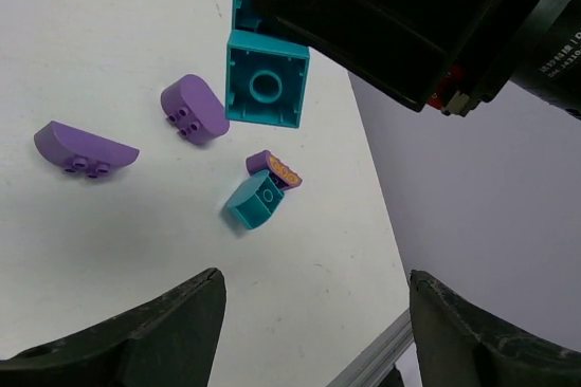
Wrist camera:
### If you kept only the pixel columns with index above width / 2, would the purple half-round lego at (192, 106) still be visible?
no

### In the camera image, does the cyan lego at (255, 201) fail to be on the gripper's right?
yes

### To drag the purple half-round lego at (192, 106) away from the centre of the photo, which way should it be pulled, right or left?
left

